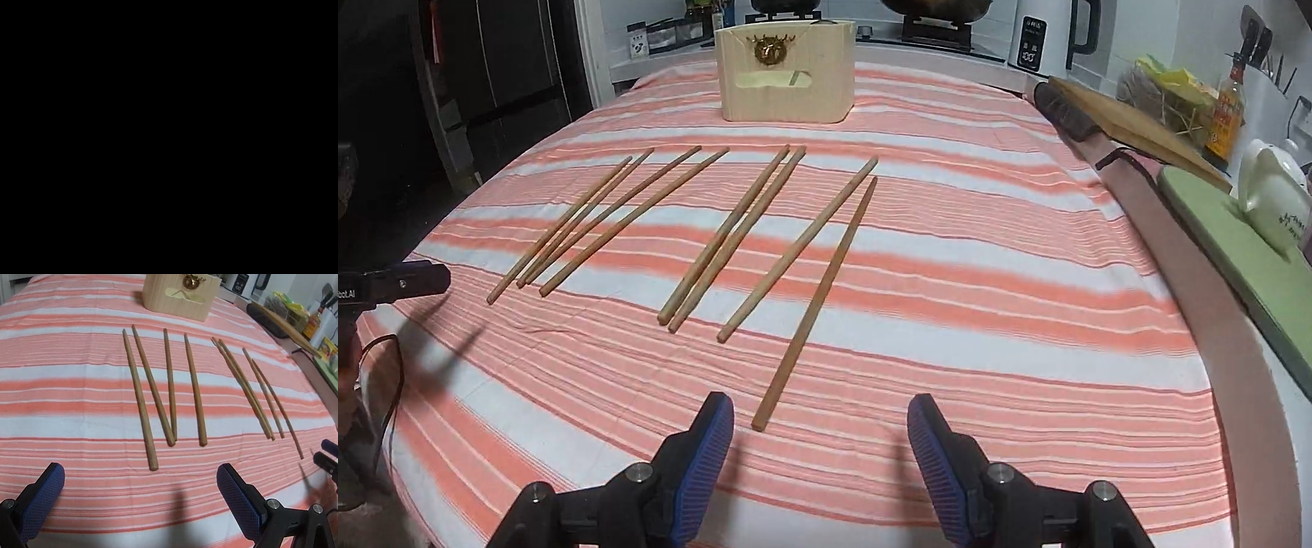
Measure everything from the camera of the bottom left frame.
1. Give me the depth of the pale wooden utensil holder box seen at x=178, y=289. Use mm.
337 millimetres.
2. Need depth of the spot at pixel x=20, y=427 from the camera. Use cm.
13.0 centimetres.
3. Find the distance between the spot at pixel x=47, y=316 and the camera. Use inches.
10.0 inches.
